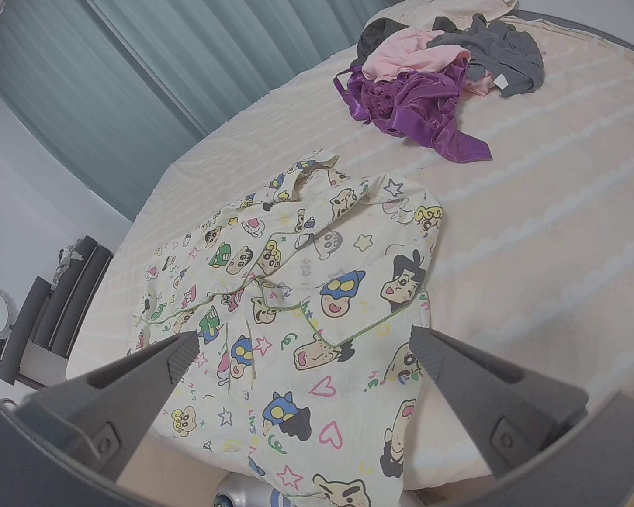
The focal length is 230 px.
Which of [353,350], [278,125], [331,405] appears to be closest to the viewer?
[331,405]

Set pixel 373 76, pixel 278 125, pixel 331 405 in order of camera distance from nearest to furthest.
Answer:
pixel 331 405, pixel 373 76, pixel 278 125

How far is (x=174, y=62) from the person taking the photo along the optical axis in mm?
1001

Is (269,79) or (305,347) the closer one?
(305,347)

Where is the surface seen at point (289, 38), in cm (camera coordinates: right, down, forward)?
(-14.6, -131.4, 100.9)

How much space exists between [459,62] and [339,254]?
1.211 ft

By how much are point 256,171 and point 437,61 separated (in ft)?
1.46

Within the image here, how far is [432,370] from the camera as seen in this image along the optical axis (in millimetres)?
86

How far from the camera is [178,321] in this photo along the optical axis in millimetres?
330

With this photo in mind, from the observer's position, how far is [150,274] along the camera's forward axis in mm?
482

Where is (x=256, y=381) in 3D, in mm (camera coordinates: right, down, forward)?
(-60, 136, 219)

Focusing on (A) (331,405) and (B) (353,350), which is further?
(B) (353,350)

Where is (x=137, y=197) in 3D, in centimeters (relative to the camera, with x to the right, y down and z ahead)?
(-186.0, -52.9, 187.1)

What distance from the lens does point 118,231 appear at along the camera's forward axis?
1957 mm

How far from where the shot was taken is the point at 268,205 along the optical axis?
37.3 centimetres

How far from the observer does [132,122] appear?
126.4cm

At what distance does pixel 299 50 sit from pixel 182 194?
46.70 inches

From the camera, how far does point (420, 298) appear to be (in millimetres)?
194

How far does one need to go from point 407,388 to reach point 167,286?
1.572 ft

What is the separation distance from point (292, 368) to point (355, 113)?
0.45 metres

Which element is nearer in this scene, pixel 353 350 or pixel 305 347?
pixel 353 350

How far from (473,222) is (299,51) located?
1.54 metres

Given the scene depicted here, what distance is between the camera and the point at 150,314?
0.39 meters
